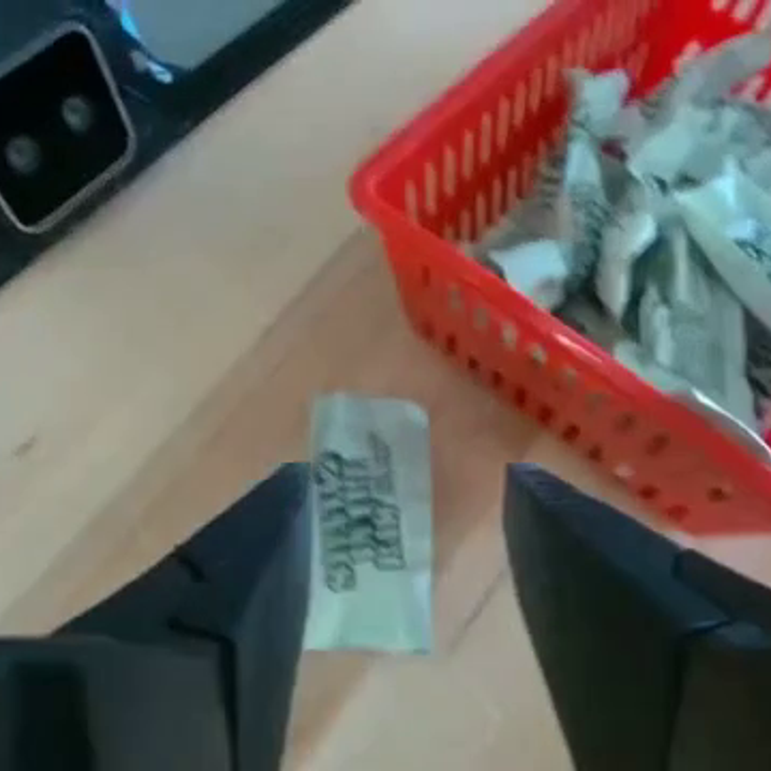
The estimated depth of the packet at 369,435 from the camera is one hundred seventy-two millimetres.
